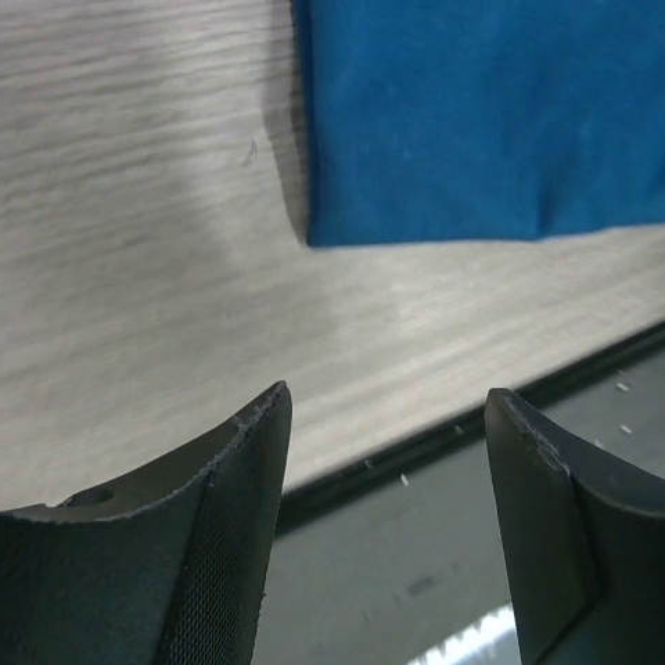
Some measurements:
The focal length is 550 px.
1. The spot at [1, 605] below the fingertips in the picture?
yes
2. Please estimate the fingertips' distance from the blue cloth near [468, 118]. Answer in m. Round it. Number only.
0.10
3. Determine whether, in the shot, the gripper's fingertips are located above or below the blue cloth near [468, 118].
below
